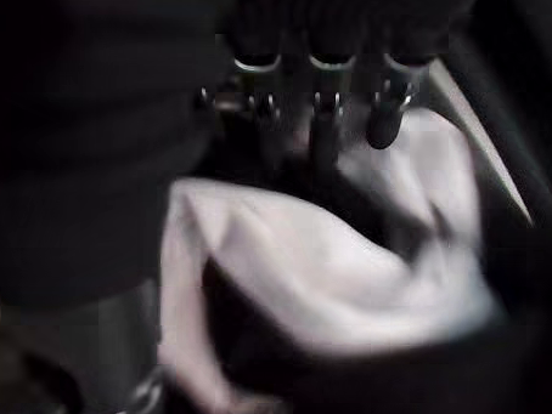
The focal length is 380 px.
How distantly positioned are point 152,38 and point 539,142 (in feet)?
0.646

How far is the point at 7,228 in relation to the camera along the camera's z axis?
0.066 m

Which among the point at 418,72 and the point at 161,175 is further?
the point at 418,72

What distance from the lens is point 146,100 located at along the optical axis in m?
0.058

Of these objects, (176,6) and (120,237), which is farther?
(120,237)

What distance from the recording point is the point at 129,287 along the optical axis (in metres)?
0.082

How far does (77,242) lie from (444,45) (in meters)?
0.087

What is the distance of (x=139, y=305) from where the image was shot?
0.283ft

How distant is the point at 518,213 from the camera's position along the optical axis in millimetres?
161

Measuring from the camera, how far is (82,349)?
3.31 inches

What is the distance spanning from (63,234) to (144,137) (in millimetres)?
25

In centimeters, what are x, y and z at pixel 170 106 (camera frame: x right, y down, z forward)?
(-1.7, -1.6, 6.2)

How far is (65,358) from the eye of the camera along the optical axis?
8.5 cm

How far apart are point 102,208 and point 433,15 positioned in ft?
0.221

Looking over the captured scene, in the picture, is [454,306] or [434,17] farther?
[454,306]

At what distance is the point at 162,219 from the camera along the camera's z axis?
0.270 feet

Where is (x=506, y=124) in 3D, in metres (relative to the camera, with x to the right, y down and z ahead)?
(0.106, -0.038, 0.183)

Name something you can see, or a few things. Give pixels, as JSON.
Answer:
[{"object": "pale cloth", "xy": [316, 289]}]
